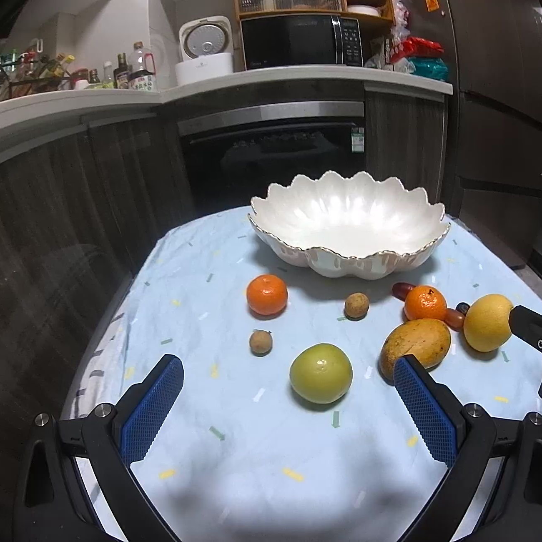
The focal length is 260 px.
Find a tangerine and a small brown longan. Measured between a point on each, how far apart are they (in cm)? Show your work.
Tangerine: at (266, 294), depth ~ 26.1 cm
Small brown longan: at (260, 342), depth ~ 23.0 cm
Gap across the image ~ 4.3 cm
Depth gap = 26.1 - 23.0 = 3.1 cm
Distance = sqrt(gap across the image**2 + depth gap**2) = sqrt(4.3**2 + 3.1**2) = 5.3 cm
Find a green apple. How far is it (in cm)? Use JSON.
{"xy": [320, 373], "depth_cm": 17.2}
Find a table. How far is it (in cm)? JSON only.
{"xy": [249, 450], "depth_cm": 16.2}
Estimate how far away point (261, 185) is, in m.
0.802
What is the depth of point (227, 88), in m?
0.578
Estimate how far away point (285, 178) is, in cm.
79.5
